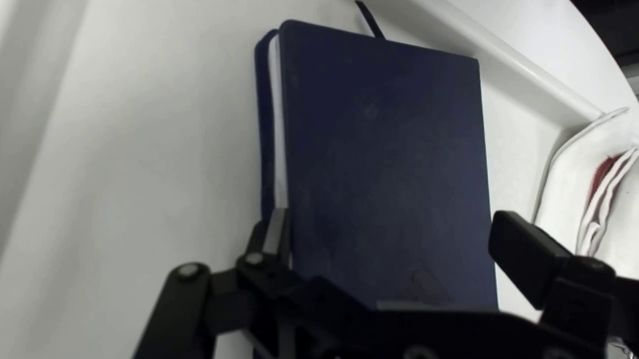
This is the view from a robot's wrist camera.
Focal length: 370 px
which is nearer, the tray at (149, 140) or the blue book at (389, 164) The tray
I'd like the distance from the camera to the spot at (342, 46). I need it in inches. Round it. 7 in
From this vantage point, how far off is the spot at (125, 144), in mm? 150 mm
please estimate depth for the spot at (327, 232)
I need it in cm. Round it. 16 cm
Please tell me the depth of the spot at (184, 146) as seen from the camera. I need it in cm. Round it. 16 cm
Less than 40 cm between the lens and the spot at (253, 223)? Yes
